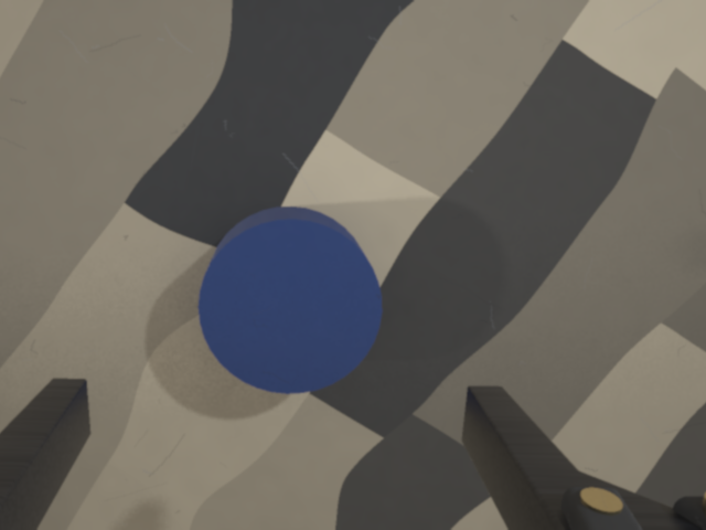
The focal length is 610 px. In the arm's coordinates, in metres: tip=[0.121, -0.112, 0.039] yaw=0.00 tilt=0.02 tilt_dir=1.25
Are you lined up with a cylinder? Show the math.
Cylinder: pixel (289, 301)
Spot straight below the gripper: (276, 301)
Gap right in the image ≈ 0.004 m
Gap up in the image ≈ 0.000 m
Image right, in the arm's axes = (cos(yaw), sin(yaw)) = (cos(0.00), sin(0.00)) = (1.000, 0.000)
Image up, in the arm's axes = (-sin(yaw), cos(yaw)) = (0.000, 1.000)
Move = gap right · image right + gap up · image up = 0.004 · (1.000, 0.000) + 0.000 · (0.000, 1.000) = (0.004, 0.000) m
New position = tip + move = (0.121, -0.112) + (0.004, 0.000) = (0.125, -0.112) m
Distance to move = √(0.004² + 0.000²) = 0.004 m
Lined up (within 0.02 m)? 0.004 < 0.02, so yes
